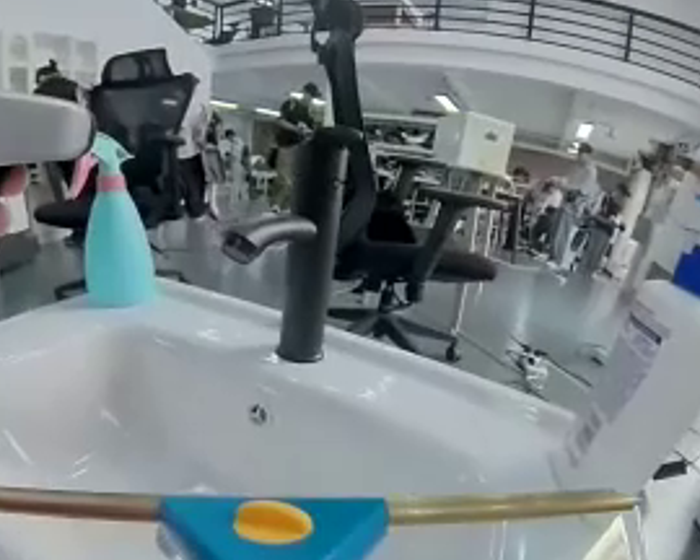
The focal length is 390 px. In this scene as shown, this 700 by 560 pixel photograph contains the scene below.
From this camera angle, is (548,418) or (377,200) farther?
(377,200)

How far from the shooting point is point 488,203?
3.703ft

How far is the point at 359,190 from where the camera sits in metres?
1.23

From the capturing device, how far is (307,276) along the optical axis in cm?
36.0

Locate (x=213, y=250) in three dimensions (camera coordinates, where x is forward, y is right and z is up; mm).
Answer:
(3323, -1135, 292)

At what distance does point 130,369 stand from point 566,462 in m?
0.41

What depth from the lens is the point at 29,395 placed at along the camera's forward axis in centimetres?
29.2

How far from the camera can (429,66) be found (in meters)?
6.03

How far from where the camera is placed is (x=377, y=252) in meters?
1.27

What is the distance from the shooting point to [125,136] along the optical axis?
1.80 meters

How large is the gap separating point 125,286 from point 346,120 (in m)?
0.92

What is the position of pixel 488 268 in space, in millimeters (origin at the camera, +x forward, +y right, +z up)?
(1315, 444, 49)

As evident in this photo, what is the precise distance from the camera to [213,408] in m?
0.35

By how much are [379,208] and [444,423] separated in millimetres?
1071

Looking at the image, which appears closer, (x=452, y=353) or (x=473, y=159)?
(x=452, y=353)

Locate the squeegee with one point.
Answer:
(273,522)

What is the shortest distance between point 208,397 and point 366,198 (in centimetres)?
95.9

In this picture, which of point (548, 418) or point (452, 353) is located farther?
point (452, 353)
